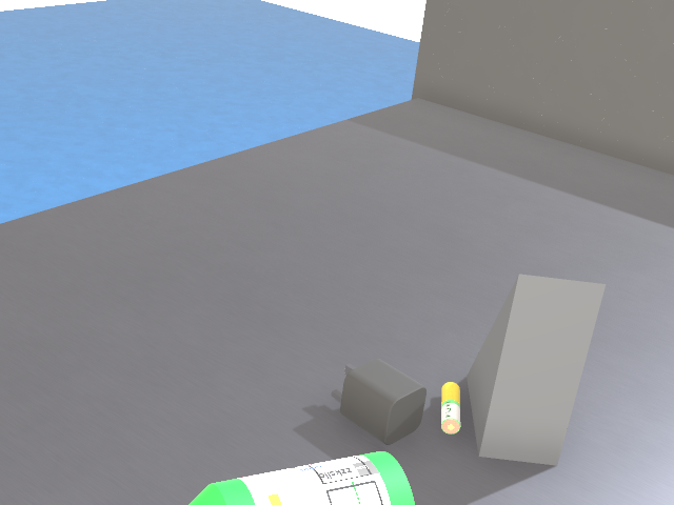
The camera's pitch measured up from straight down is 65 deg.
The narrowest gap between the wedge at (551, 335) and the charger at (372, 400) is 42 mm.
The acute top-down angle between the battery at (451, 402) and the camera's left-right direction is 84 deg.
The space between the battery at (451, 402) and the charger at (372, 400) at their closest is 15 mm.
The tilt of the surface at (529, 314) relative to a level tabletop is 90 deg.
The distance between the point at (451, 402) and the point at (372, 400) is 75 mm.
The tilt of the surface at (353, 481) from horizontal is 12 deg.
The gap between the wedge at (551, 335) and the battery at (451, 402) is 9 mm.
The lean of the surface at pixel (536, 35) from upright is 0 deg.
